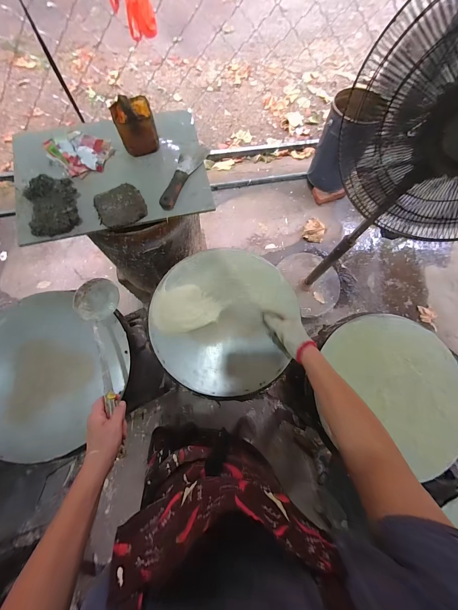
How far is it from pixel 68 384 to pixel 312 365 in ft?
1.86

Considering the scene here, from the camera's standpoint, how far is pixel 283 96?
2160mm

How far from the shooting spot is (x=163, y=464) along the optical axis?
0.54m

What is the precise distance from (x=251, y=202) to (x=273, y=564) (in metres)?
1.76

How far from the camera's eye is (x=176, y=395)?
1.35 metres

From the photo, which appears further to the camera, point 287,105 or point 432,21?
point 287,105

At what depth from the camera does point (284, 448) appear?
131.2 centimetres

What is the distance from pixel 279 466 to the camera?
1.28m

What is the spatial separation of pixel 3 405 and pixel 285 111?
102.51 inches

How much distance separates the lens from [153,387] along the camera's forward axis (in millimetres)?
995

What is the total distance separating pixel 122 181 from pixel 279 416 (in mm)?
1307

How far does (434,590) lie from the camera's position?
0.577ft

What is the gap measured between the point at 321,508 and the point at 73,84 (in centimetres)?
335.8

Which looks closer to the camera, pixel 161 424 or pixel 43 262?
pixel 161 424

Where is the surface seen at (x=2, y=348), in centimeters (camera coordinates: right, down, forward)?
(-56.8, 11.0, 61.7)

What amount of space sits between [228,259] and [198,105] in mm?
2096

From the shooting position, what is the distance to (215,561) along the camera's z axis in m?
0.22

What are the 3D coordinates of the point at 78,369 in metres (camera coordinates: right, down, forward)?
(-0.368, 0.158, 0.601)

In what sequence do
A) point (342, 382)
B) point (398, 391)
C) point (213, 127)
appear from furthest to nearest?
point (213, 127), point (398, 391), point (342, 382)

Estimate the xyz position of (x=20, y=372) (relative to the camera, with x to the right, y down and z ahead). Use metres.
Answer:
(-0.513, 0.167, 0.606)

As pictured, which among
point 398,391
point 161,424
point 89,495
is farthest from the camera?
point 161,424

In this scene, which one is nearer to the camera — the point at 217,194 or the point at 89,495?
the point at 89,495

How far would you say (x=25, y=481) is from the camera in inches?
28.30
